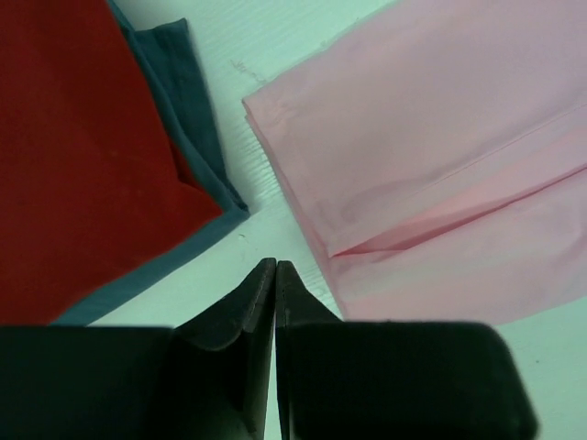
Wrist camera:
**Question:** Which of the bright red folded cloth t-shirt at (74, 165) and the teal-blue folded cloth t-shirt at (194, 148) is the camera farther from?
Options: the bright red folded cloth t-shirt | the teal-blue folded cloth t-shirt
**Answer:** the teal-blue folded cloth t-shirt

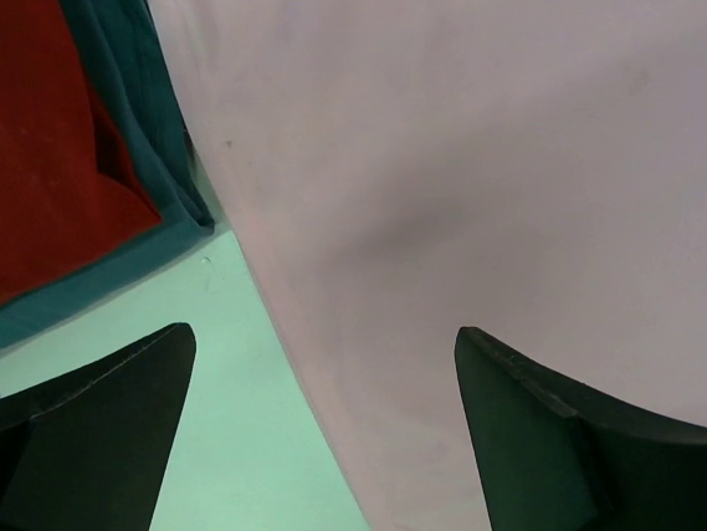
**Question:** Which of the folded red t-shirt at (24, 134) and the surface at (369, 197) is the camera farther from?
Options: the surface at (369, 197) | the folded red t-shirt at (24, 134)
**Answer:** the surface at (369, 197)

